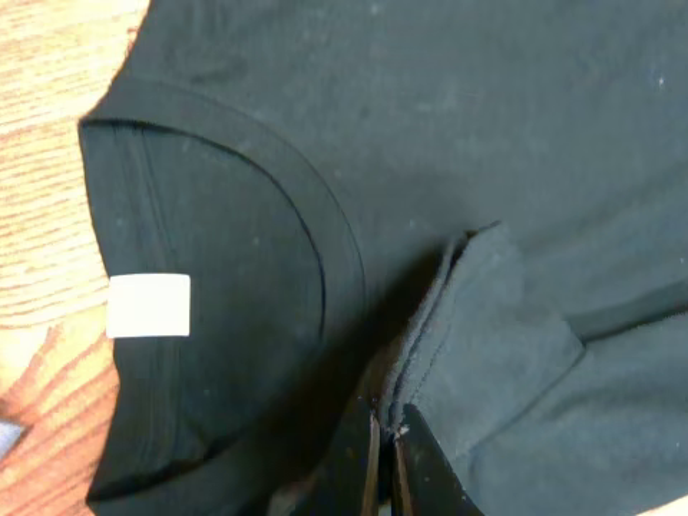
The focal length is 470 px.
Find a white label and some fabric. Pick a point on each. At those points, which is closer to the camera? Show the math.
White label: at (146, 295), depth ≈ 21.2 cm
Fabric: at (318, 134), depth ≈ 23.5 cm
Compare the depths: 21.2 < 23.5
Answer: white label
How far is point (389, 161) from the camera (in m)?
0.239
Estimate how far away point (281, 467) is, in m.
0.213
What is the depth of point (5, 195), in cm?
20.9
